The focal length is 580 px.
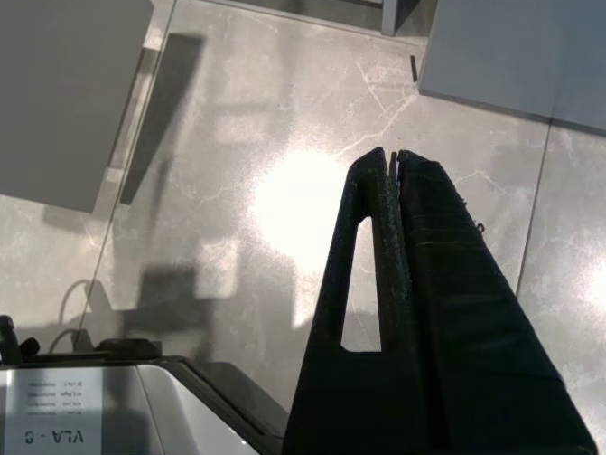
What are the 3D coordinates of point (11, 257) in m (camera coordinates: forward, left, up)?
(0.880, 0.422, -0.041)

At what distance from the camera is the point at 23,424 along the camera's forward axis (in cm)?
60.8

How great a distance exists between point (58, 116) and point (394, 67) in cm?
45.5

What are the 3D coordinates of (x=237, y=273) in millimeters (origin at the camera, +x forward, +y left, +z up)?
(843, 91, -64)

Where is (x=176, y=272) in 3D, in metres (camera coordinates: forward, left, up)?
(0.854, 0.179, -0.063)

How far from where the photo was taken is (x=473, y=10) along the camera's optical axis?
1.804ft

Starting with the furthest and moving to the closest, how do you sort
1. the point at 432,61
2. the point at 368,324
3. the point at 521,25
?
the point at 368,324, the point at 432,61, the point at 521,25

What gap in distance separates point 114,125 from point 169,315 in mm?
274

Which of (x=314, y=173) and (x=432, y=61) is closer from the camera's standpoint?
(x=432, y=61)

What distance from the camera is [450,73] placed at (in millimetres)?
724

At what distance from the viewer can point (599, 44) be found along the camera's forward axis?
54.5 cm

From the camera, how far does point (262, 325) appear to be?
83.4cm

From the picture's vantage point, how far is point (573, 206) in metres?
0.788

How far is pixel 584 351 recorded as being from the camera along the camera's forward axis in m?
0.775

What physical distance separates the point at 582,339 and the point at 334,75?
0.509 metres

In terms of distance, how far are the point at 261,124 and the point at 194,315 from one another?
0.289 metres

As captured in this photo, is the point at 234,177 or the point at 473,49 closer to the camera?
the point at 473,49

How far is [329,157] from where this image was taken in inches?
32.96

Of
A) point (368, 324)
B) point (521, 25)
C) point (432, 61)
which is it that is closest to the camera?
point (521, 25)

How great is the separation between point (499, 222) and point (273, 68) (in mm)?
398

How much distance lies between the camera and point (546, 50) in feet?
1.928

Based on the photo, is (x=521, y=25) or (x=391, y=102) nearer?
(x=521, y=25)

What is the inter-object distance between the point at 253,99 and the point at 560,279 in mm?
506
